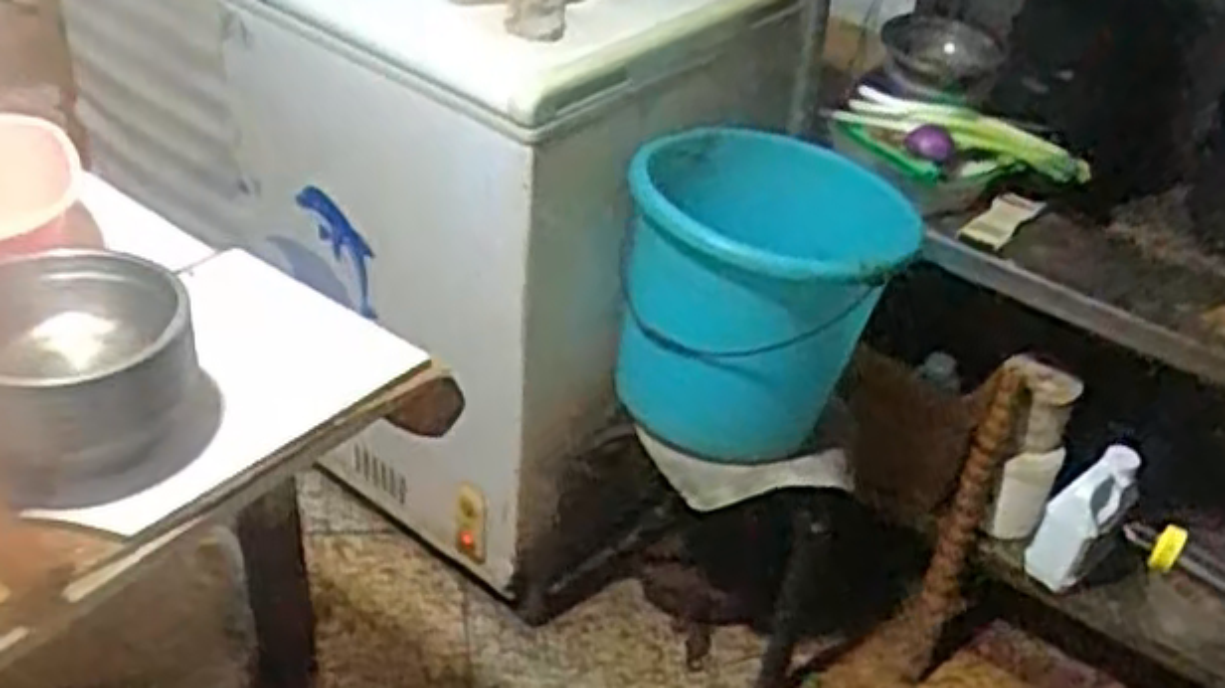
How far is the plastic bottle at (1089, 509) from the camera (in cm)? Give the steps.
Opposite edges: (1025, 573), (1142, 458)
Physical size ≈ 21.9 cm
Apparent size = sqrt((1142 - 1025)^2 + (573 - 458)^2) = 164 px
Focal length ≈ 1300 px
Depth = focal length * physical size / apparent size = 1300 * 21.9 / 164 = 173.6 cm
